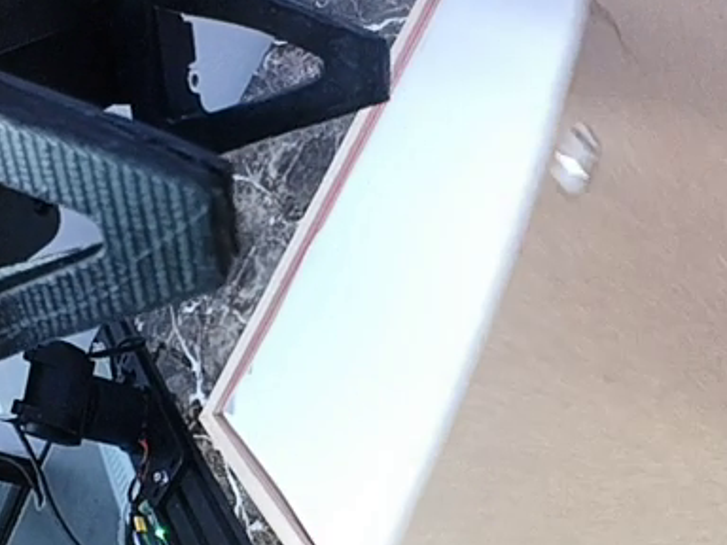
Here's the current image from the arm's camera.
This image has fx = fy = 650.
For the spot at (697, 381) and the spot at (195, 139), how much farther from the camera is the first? 10.7 cm
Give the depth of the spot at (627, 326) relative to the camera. 29.4 cm
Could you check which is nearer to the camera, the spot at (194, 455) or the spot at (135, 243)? the spot at (135, 243)
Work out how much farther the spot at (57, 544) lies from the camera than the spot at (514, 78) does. 25.2 cm
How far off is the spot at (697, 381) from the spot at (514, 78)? 23.0 cm
